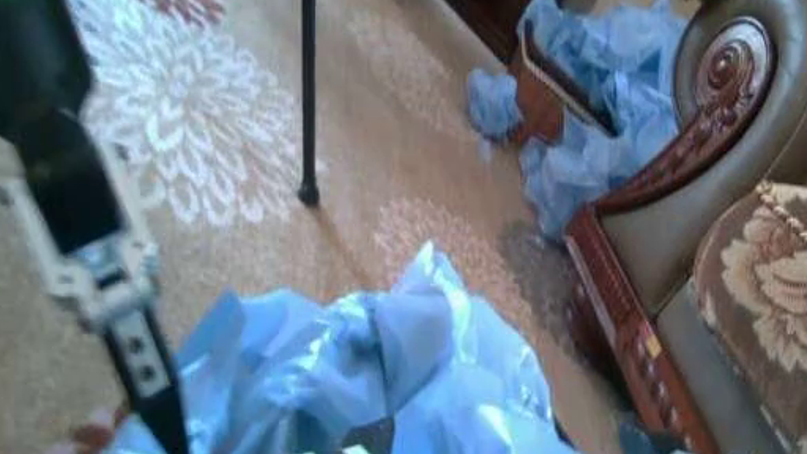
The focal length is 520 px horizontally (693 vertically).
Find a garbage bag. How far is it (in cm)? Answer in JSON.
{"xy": [494, 112], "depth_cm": 138.2}
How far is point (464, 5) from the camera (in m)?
2.25
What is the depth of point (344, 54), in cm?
117.6
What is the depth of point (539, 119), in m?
1.50
